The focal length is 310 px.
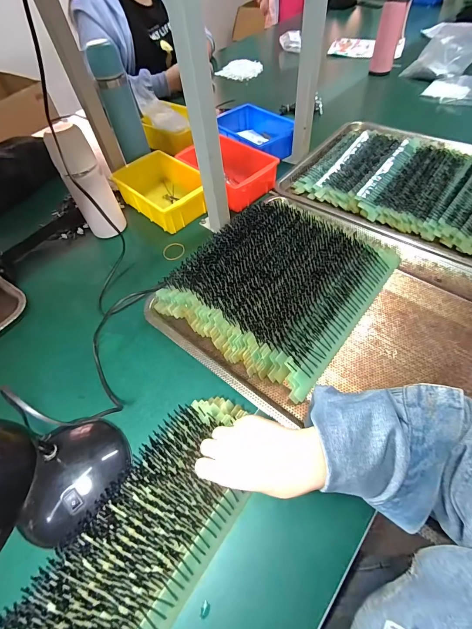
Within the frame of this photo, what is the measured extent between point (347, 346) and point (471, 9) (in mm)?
1698

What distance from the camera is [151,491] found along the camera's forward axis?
1.092 ft

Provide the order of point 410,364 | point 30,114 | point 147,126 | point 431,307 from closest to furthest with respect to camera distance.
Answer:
1. point 410,364
2. point 431,307
3. point 147,126
4. point 30,114

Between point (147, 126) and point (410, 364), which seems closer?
point (410, 364)

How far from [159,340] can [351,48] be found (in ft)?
4.53

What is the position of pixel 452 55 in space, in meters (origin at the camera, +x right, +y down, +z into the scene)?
(0.664, -0.794, 0.944)

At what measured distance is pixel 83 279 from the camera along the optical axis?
579mm

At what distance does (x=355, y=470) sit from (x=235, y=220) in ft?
1.52

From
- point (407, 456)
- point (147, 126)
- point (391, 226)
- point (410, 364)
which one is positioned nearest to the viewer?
point (407, 456)

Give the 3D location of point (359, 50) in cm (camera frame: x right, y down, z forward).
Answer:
(46.1, -99.0, 115.4)

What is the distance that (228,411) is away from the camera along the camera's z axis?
0.40m

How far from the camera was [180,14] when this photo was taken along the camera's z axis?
0.35m

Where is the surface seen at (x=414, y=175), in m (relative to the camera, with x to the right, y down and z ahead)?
(0.370, -0.289, 0.638)

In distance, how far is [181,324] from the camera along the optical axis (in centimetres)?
49.3

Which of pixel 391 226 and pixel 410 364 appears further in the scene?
pixel 391 226

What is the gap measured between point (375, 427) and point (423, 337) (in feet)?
0.78

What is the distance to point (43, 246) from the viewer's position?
0.62 metres

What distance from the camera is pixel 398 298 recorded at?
0.48 metres

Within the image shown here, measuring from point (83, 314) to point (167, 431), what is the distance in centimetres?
28.0

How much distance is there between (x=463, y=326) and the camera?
45.0 centimetres

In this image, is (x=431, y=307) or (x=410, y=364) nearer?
(x=410, y=364)

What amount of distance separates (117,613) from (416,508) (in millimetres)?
288

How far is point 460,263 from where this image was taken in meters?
0.50
